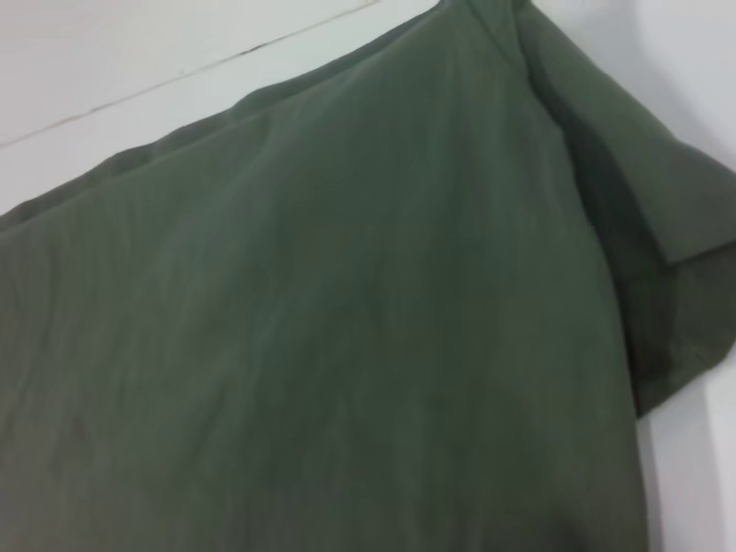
Depth of the spot at (229, 147) from the viewer? Give it in centimeters.

35.6 cm

I'd like the distance from the camera to the spot at (17, 189). Give it in centimeters.

44.7 cm

Which object lies further away from the lens, the spot at (228, 376) or the spot at (613, 504)?

the spot at (228, 376)

How far away from the viewer does the spot at (202, 169) sit? Give it in centimeters.

35.8 cm

Depth to the spot at (690, 326), please. Give it in centimeters.

22.7 cm

What's the distance to the spot at (691, 127) from the camera position? Give it in centimeters.

25.8 cm

If I drew a straight line from the spot at (613, 504) to the spot at (229, 147), how long would it be? Give it in centimeters.

24.6 cm

What distance separates the spot at (691, 127) from the spot at (202, 169)? Give it in centimeters.

22.7 cm

